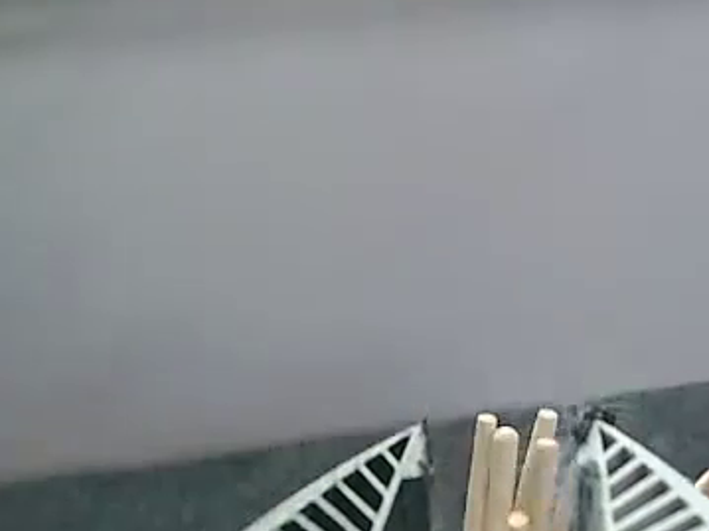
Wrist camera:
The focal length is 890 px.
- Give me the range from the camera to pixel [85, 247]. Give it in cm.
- roughly 39.1 cm
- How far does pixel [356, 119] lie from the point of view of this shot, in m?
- roughly 0.363 m
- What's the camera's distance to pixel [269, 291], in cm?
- roughly 41.0 cm
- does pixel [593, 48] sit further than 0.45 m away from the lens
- no
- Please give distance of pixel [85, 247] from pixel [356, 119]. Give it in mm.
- roughly 127 mm
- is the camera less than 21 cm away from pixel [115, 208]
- no
